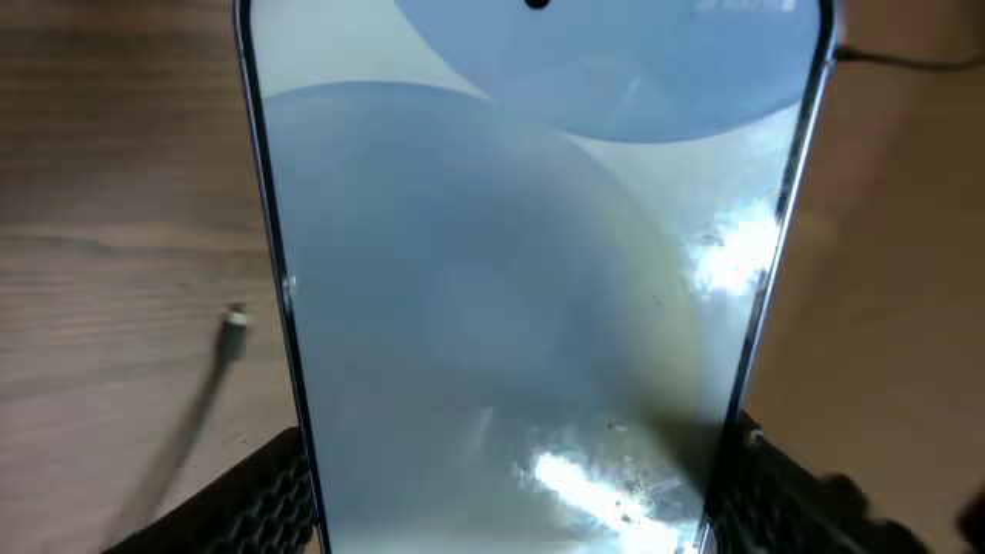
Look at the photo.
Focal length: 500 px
Operator: relative position of the phone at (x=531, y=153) wrt fingertips in gripper coords
(Unit: cm) Digits only. Use signs: + is right and down and forward.
Robot: [0.6, -5.7, 0.0]
